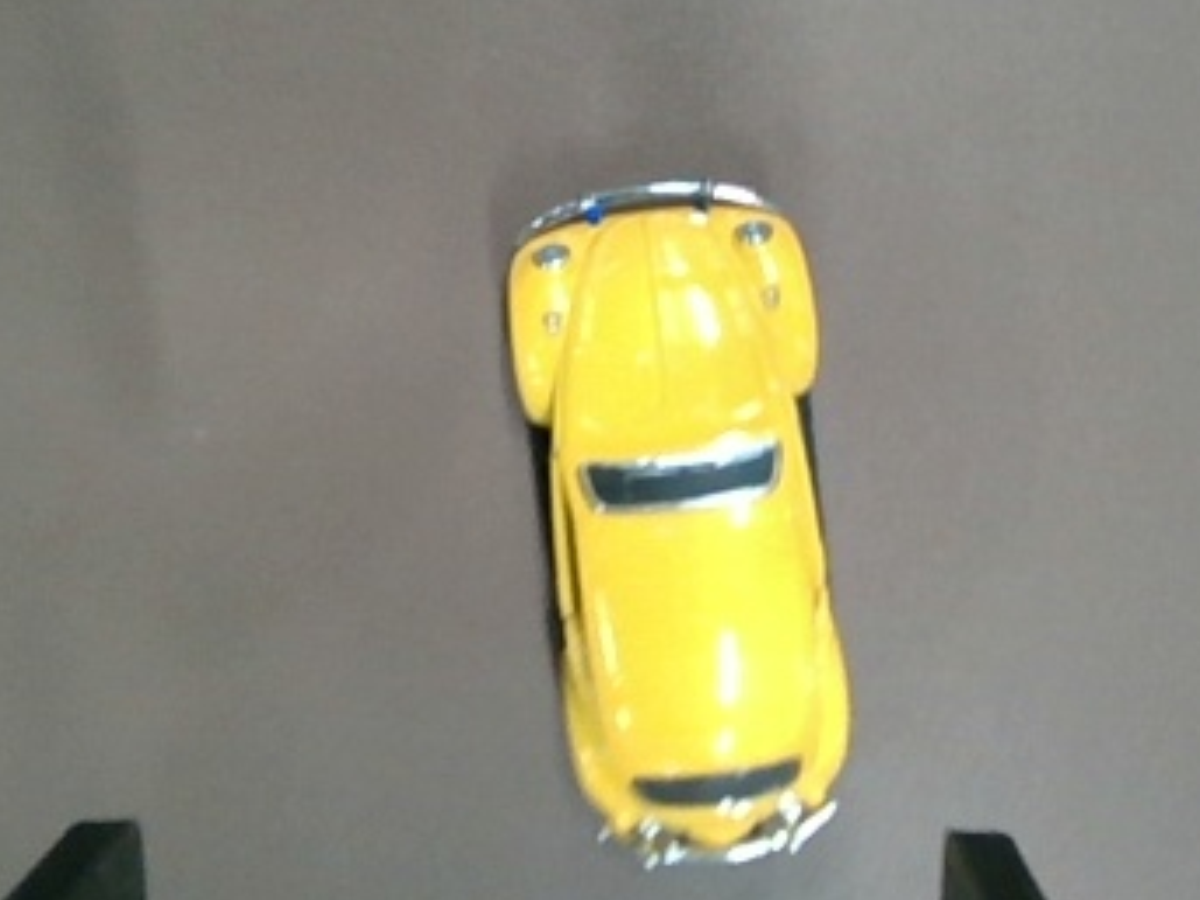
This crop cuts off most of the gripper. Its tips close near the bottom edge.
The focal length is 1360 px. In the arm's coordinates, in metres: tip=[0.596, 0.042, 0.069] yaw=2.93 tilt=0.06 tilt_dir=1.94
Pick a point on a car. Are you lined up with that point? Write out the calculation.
Car: at (680, 562)
Going straight down, the gripper lands at: (563, 695)
Gap right in the image ~ 0.018 m
Gap up in the image ~ 0.025 m
Image right, in the arm's axes = (cos(yaw), sin(yaw)) = (cos(2.93), sin(2.93)) = (-0.978, 0.210)
Image up, in the arm's axes = (-sin(yaw), cos(yaw)) = (-0.210, -0.978)
Move = gap right * image right + gap up * image up = 0.018 * (-0.978, 0.210) + 0.025 * (-0.210, -0.978) = (-0.023, -0.021) m
Goal = tip + move = (0.596, 0.042) + (-0.023, -0.021) = (0.573, 0.021) m
Length of the move = sqrt((-0.023)**2 + (-0.021)**2) = 0.031 m
Lined up (within 0.02 m)? 0.031 >= 0.02, so no
